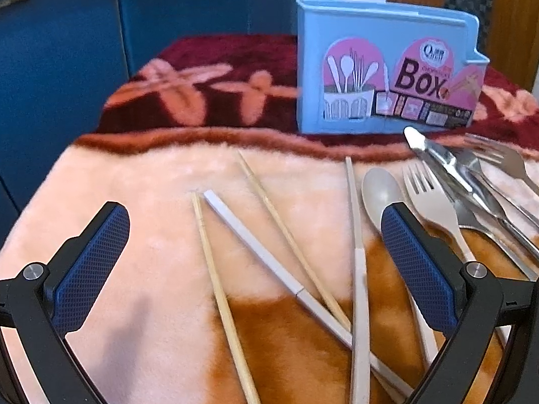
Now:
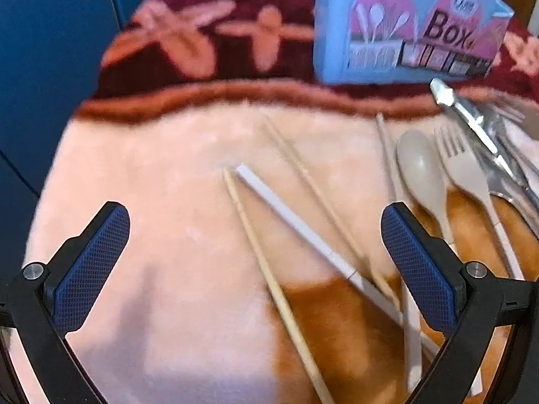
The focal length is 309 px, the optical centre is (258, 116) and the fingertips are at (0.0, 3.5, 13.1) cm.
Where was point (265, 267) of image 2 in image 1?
[216, 280]
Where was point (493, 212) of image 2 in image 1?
[464, 244]
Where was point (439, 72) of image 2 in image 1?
[415, 122]
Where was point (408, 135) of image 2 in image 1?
[373, 173]
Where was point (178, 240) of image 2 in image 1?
[141, 248]
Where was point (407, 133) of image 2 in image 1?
[373, 170]
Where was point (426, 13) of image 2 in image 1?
[396, 62]
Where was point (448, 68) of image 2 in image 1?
[425, 118]
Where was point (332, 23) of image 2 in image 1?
[306, 74]
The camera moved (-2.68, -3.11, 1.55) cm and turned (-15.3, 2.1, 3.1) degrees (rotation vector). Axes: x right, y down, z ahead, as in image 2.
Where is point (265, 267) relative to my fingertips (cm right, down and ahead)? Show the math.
Match in image 1: (216, 280)
Lens distortion: large, but it mostly cancels out here
Without the rotation = (216, 280) rotated by (15.3, -2.1, -3.1) degrees = (215, 188)
Disparity in y = 188 − 267 = -79 px
Pixels from centre = 188 − 116 = 72 px
Depth = (focal length × move down − pixels from centre × move ahead) ÷ disparity = (309 × (-3.11) − 72 × 1.55) ÷ (-79) = (-960.99 − 111.6) ÷ (-79) = -1072.59 ÷ (-79) = 13.6 cm
Right of the camera ≈ 0.4 cm
Down from the camera ≈ 7.3 cm
From the fingertips = (right, down, depth) − fingertips = (0.4, 7.3, 13.6) − (0.0, 3.5, 13.1) = (0.4, 3.8, 0.5) cm
Would the fingertips close on that exact spot? no
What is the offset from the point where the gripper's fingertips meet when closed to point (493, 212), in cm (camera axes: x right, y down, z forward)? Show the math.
Match in image 1: (464, 244)
Lens distortion: large, but it mostly cancels out here
Without the rotation = (464, 244) rotated by (15.3, -2.1, -3.1) degrees = (440, 144)
Disparity in y = 144 − 212 = -68 px
Pixels from centre = 144 − 116 = 28 px
Depth = (focal length × move down − pixels from centre × move ahead) ÷ disparity = (309 × (-3.11) − 28 × 1.55) ÷ (-68) = (-960.99 − 43.4) ÷ (-68) = -1004.39 ÷ (-68) = 14.8 cm
Right of the camera ≈ 15.0 cm
Down from the camera ≈ 6.1 cm
From the fingertips = (right, down, depth) − fingertips = (15.0, 6.1, 14.8) − (0.0, 3.5, 13.1) = (15.0, 2.6, 1.7) cm
Would the fingertips close on that exact spot? no
